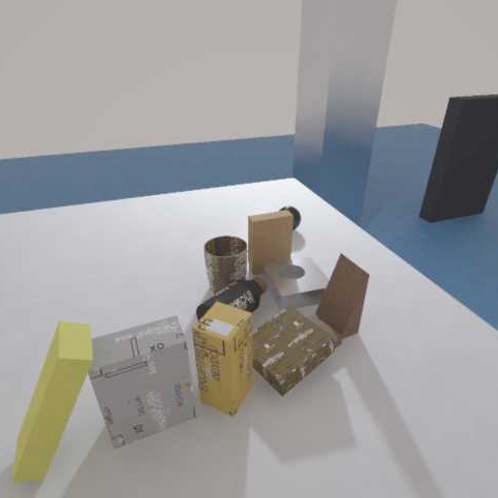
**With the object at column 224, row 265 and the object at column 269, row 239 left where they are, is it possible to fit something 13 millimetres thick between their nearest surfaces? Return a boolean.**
True

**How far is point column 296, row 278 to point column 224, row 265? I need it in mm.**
Around 133 millimetres.

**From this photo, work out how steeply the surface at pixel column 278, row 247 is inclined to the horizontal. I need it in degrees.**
Around 90 deg.

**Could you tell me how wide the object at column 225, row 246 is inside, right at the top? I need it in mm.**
Around 68 millimetres.

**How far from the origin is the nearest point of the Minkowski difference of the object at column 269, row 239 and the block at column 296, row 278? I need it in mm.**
Around 12 millimetres.

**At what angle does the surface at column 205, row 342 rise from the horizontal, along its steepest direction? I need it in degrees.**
Around 90 deg.

